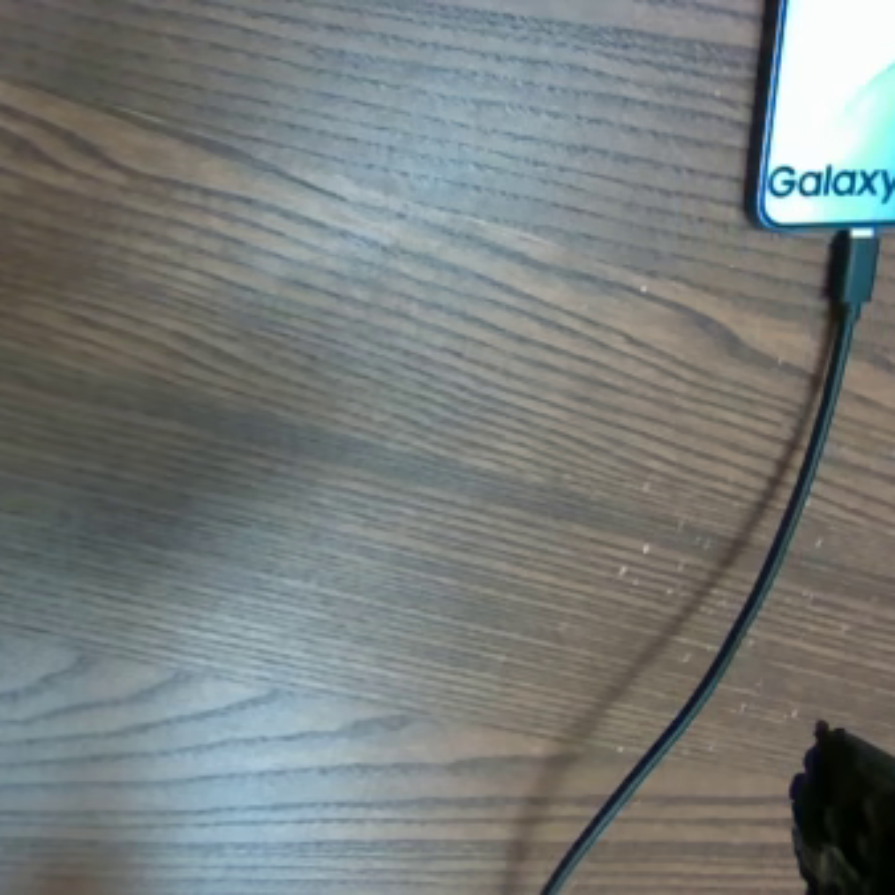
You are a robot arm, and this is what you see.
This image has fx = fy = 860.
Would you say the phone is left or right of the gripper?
I'd say right.
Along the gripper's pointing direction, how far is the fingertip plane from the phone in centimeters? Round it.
That'd be 20 cm.
